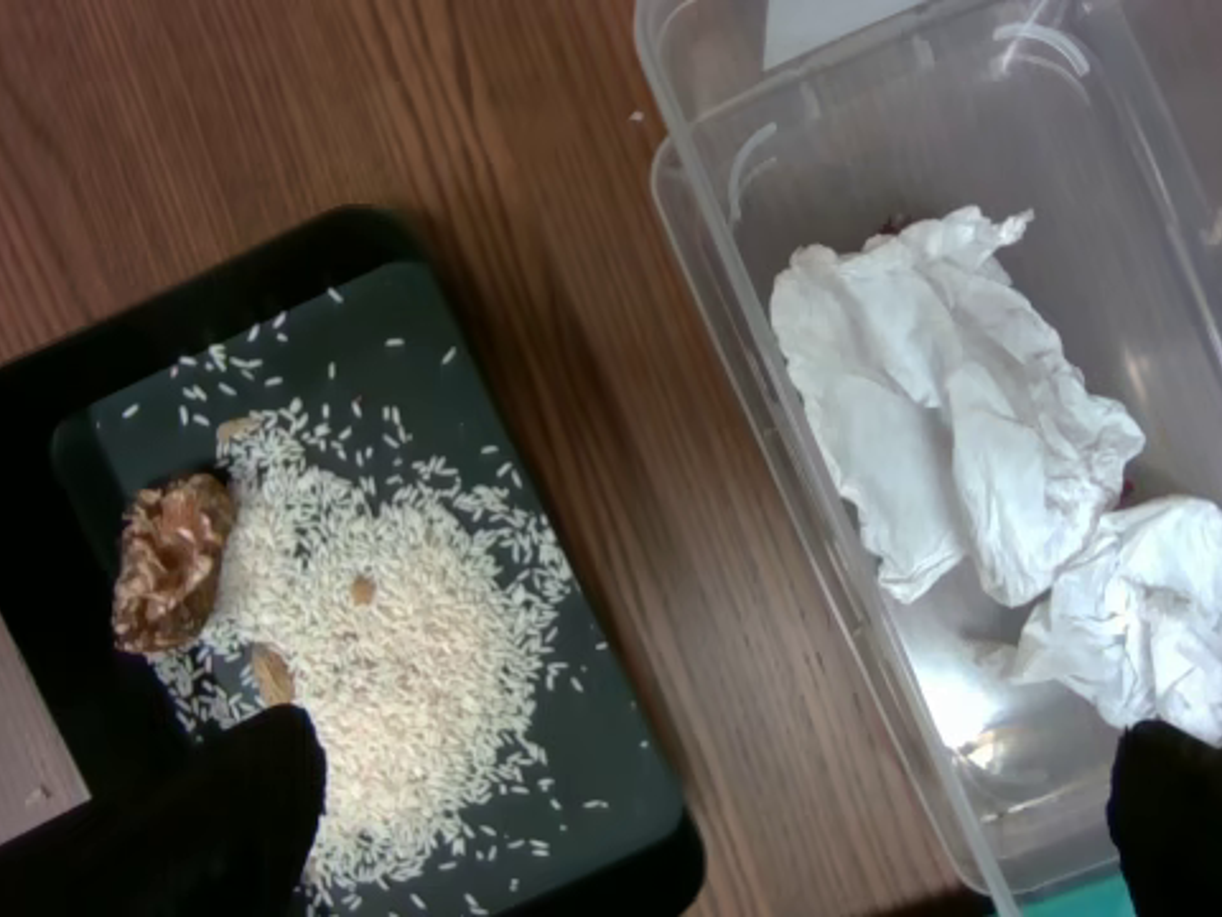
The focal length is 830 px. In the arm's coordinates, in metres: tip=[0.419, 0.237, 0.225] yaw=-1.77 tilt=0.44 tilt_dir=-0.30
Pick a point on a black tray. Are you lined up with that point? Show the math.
Black tray: pixel (42, 459)
Where the gripper would land: (692, 535)
Offset right in the picture ≈ -0.248 m
Offset up in the picture ≈ 0.029 m
Picture right, in the arm's axes = (cos(yaw), sin(yaw)) = (cos(-1.77), sin(-1.77)) = (-0.198, -0.980)
Picture up, in the arm's axes = (-sin(yaw), cos(yaw)) = (0.980, -0.198)
Move = offset right · picture right + offset up · picture up = -0.248 · (-0.198, -0.980) + 0.029 · (0.980, -0.198) = (0.078, 0.237) m
Target = tip + move = (0.419, 0.237) + (0.078, 0.237) = (0.497, 0.474) m
Length of the move = √(0.078² + 0.237²) = 0.250 m
Lined up (within 0.02 m)? 0.250 ≥ 0.02, so no
